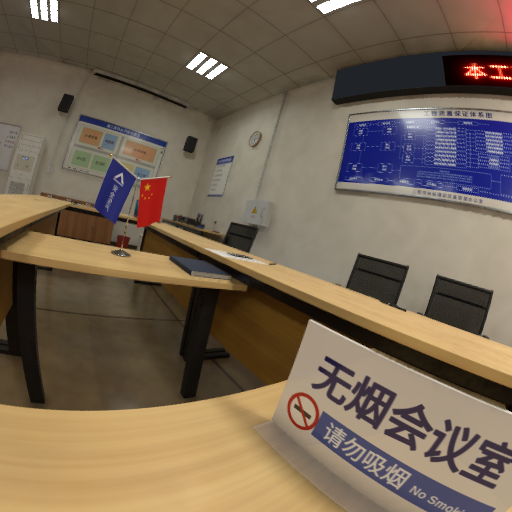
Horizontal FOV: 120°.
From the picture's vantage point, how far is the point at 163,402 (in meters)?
0.98

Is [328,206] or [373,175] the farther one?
[328,206]

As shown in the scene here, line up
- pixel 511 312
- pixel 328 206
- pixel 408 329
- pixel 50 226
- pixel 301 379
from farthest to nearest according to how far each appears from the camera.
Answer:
pixel 328 206, pixel 50 226, pixel 511 312, pixel 408 329, pixel 301 379

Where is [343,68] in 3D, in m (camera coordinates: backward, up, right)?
(-2.449, 2.495, 1.164)

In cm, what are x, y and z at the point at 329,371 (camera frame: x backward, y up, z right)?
(-20.5, -10.8, 6.9)

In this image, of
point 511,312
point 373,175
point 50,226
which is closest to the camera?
point 511,312

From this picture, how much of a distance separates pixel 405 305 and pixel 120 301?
253.8 cm

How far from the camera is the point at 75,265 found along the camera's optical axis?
604 mm

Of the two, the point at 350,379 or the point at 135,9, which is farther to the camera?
the point at 135,9

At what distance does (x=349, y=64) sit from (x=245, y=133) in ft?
7.54

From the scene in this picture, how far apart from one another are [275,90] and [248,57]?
88.0 cm

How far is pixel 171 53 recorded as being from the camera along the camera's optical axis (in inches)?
109.03

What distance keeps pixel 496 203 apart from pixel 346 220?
1.50 m

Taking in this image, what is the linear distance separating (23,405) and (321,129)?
3641 millimetres

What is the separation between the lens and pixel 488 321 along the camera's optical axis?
3.986 ft

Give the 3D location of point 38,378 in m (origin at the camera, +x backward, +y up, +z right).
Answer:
(-0.602, -0.479, -0.851)

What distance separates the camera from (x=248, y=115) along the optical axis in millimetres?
4182

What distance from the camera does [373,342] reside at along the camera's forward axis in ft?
1.90

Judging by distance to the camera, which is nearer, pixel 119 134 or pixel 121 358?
pixel 121 358

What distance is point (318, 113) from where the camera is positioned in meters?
2.85

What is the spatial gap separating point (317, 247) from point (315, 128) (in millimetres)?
1609

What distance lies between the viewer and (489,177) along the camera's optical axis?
1.28 meters

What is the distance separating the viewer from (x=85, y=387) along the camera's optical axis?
84.7 cm
